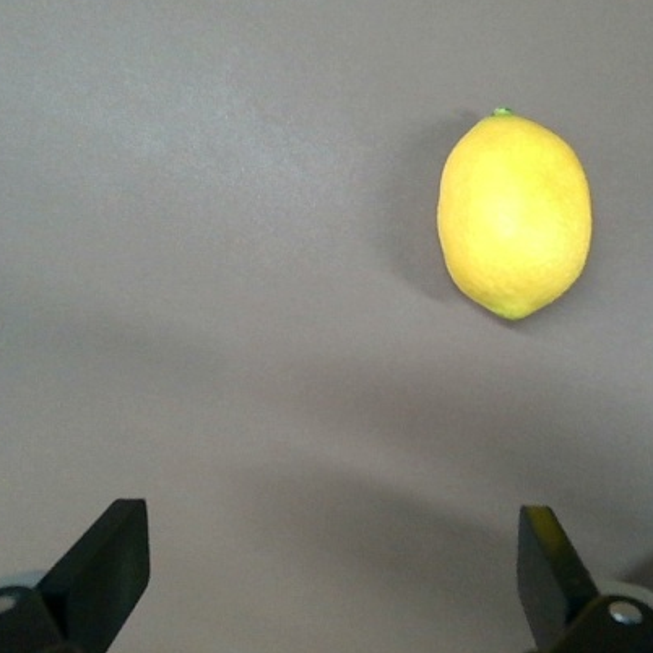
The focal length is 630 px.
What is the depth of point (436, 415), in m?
0.307
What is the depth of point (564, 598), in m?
0.116
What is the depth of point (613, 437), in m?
0.306
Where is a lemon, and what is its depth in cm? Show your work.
Position in the image: (515, 210)
Edge pixels: (465, 293), (561, 140)
Apparent size = sqrt((561 - 465)**2 + (293 - 140)**2) = 181 px
Physical size ~ 7.3 cm
Depth = focal length * physical size / apparent size = 630 * 7.3 / 181 = 25.4 cm
